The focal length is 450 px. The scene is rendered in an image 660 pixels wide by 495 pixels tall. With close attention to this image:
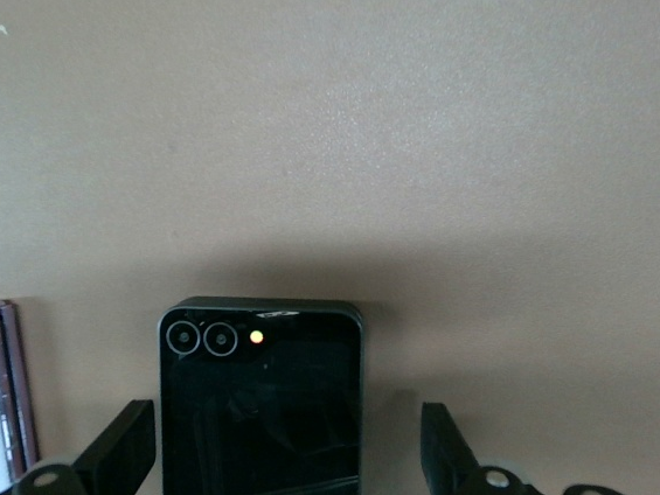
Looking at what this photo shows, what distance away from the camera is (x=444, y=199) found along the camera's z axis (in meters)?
0.16

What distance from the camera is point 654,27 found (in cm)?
14.9

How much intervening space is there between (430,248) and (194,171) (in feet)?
0.29

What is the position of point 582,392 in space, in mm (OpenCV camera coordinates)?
(90, 52, 163)

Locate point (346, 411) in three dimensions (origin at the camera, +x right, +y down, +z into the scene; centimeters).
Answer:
(0.5, 5.5, 15.4)

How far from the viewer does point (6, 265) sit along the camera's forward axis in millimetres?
171

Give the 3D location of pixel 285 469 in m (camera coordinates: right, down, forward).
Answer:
(-0.015, 0.077, 0.157)

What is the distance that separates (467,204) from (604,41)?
6.9cm

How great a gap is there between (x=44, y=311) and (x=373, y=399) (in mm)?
131

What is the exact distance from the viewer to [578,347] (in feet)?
0.53

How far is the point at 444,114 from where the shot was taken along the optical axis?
156 millimetres

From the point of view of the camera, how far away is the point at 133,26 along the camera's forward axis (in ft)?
0.52

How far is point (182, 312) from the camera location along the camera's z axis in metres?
0.15

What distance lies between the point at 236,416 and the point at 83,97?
0.419ft

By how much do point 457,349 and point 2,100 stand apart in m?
0.19

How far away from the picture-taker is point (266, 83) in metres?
0.16

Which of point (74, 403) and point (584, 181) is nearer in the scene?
point (584, 181)

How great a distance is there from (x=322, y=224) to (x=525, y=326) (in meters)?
0.08

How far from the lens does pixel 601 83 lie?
0.499ft
